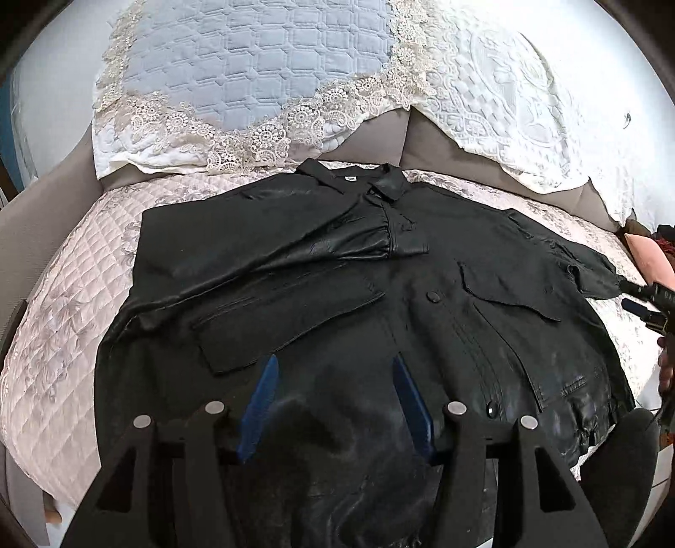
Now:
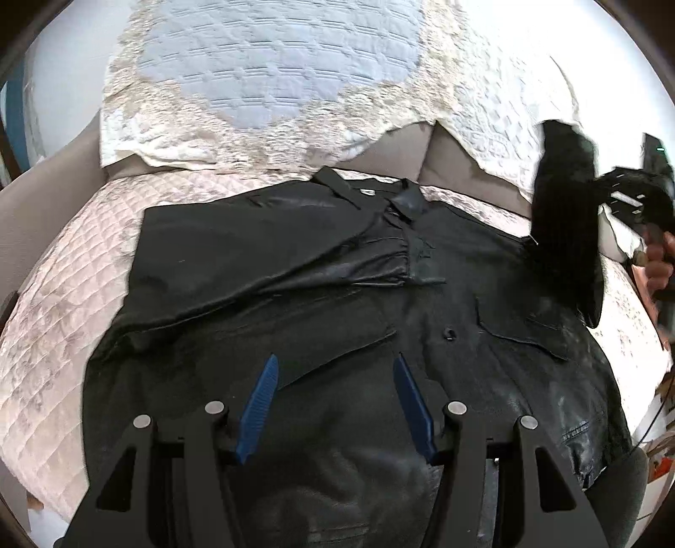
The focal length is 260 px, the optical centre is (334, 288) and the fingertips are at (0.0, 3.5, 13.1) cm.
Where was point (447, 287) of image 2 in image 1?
[430, 256]
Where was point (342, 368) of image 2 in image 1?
[334, 327]
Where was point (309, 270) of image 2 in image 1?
[299, 248]
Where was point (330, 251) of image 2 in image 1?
[317, 230]
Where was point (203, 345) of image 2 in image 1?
[208, 318]
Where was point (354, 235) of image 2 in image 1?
[338, 215]
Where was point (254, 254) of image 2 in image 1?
[248, 238]
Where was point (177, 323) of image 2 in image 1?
[183, 301]
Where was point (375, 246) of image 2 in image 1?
[358, 223]
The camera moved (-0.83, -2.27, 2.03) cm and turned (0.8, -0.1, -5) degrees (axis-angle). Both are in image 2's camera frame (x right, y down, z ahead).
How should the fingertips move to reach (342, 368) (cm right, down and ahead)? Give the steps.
Same point in image 1: (334, 327)
Lens distortion: too large to triangulate
Estimated depth ≈ 17.8 cm
Right of the camera = (x − centre x) × depth / focal length = (342 − 334) × 17.8 / 260 = 0.5 cm
Down from the camera = (y − centre y) × depth / focal length = (368 − 288) × 17.8 / 260 = 5.5 cm
Offset = (right, down, depth) − fingertips = (0.5, 5.5, 17.8) − (0.0, 3.5, 13.1) = (0.5, 2.0, 4.7) cm
Would closing now pinch that exact spot? no
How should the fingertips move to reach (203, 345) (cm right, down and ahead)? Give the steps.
Same point in image 1: (208, 318)
Lens distortion: too large to triangulate
Estimated depth ≈ 16.8 cm
Right of the camera ≈ -9.5 cm
Down from the camera ≈ 4.1 cm
Offset = (right, down, depth) − fingertips = (-9.5, 4.1, 16.8) − (0.0, 3.5, 13.1) = (-9.5, 0.6, 3.7) cm
Would closing now pinch that exact spot? no
